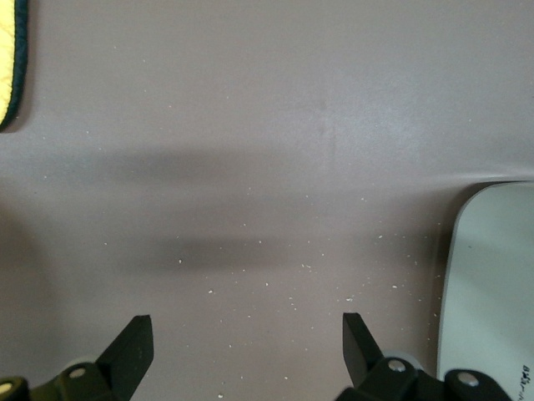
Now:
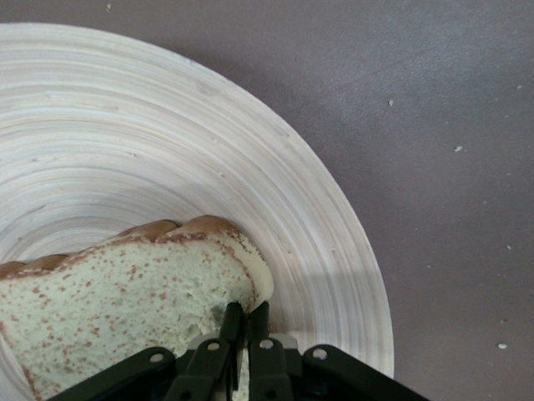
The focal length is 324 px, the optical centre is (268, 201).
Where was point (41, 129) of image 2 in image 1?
out of view
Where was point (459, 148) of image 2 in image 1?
[210, 291]
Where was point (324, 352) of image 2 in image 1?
on the gripper
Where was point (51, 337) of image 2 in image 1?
out of view
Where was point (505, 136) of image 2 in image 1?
[234, 291]
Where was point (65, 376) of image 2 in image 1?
out of view
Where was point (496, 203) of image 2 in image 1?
[225, 322]
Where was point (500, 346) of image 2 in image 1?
[219, 395]
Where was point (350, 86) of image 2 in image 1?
[161, 247]
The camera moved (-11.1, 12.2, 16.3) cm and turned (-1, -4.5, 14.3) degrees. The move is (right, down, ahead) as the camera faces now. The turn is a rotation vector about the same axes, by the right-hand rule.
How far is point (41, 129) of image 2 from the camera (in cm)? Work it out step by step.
Match in image 1: out of view, so can't triangulate
Depth by eye ≈ 15.6 cm
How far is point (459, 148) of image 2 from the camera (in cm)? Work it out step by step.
Match in image 1: (210, 291)
Lens distortion: small
With the camera's turn undone = (210, 291) rotated by (1, 4.5, -14.3) degrees = (259, 293)
Disparity in x = 259 − 459 = -200 px
Pixels from centre = 259 − 268 = -9 px
Depth = (focal length × move right − pixels from centre × move ahead) / disparity = (324 × (-11.1) − (-9) × 16.3) / (-200) = (-3596.4 − (-146.7)) / (-200) = -3449.7 / (-200) = 17.2 cm
